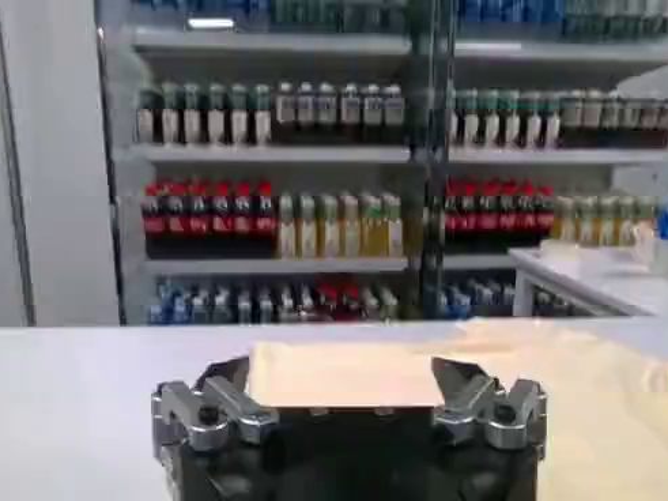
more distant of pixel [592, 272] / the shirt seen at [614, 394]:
pixel [592, 272]
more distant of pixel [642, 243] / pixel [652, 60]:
pixel [652, 60]
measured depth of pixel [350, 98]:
4.8 feet
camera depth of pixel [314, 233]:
4.8 feet
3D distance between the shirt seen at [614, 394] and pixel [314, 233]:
3.4 feet
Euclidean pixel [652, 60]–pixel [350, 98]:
3.5 feet
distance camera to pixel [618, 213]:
5.3 feet
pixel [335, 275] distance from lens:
5.4 feet
